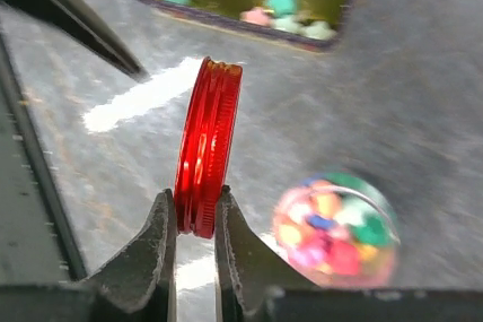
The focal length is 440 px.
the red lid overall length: 5.7 centimetres
